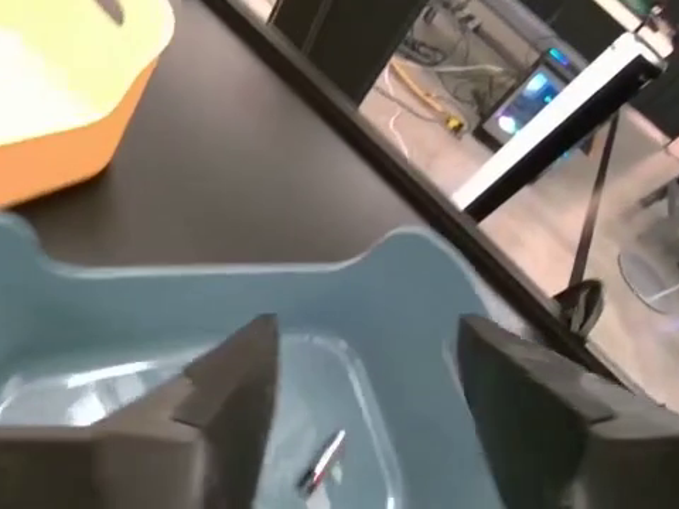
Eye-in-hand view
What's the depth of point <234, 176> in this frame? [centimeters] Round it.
41 centimeters
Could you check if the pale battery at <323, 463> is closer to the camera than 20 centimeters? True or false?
false
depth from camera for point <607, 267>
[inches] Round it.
98 inches
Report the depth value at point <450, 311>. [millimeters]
264 millimeters
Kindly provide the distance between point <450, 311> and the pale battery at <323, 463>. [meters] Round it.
0.12 meters
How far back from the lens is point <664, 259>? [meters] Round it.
2.90 meters
